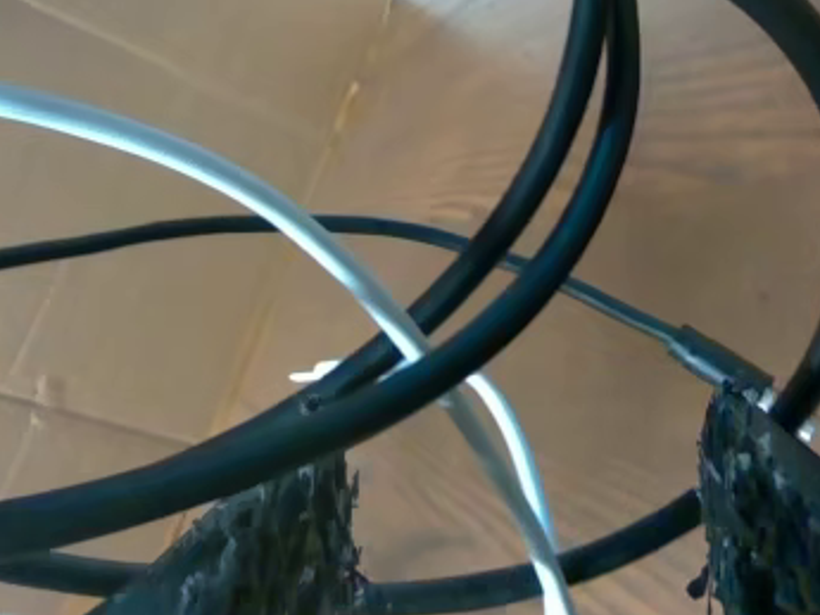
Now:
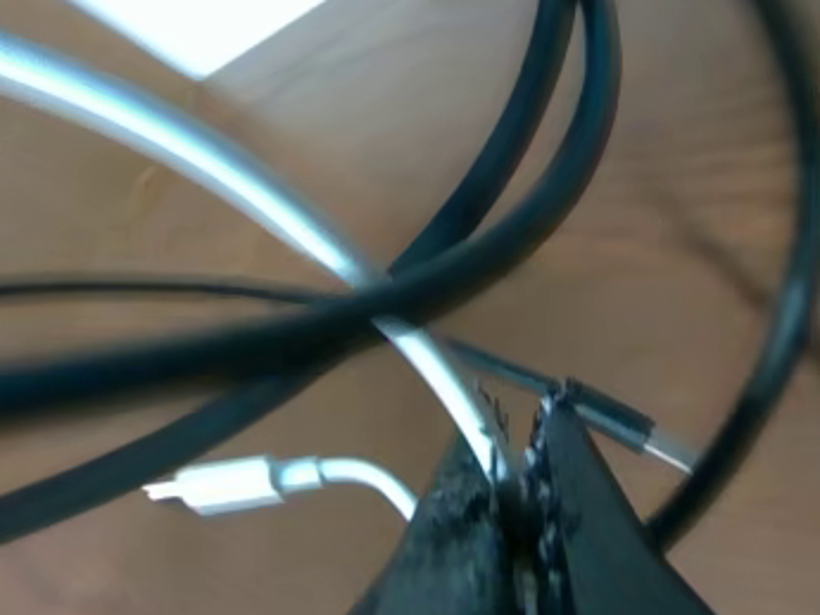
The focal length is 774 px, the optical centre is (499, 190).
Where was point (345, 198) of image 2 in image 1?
[539, 104]
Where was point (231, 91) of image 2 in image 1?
[426, 1]
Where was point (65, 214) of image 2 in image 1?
[288, 128]
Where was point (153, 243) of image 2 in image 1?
[364, 151]
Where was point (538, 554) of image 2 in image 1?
on the gripper
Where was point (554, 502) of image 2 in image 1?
on the gripper
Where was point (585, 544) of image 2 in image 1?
on the gripper
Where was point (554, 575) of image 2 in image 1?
on the gripper
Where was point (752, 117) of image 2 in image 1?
out of view
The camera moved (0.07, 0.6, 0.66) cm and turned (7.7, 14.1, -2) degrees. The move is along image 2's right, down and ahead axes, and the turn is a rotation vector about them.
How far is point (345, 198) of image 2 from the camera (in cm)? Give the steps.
In image 1: (539, 104)
Lens distortion: small
Without the rotation = (539, 104) rotated by (-7.7, -14.1, 2) degrees = (348, 206)
Parallax in y = 206 - 198 = 8 px, too small to triangulate
Depth by eye: about 50.4 cm
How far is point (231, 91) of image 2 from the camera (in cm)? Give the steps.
In image 1: (426, 1)
Lens distortion: small
Without the rotation = (426, 1) rotated by (-7.7, -14.1, 2) degrees = (234, 96)
Parallax in y = 96 - 91 = 5 px, too small to triangulate
Depth by eye: about 83.0 cm
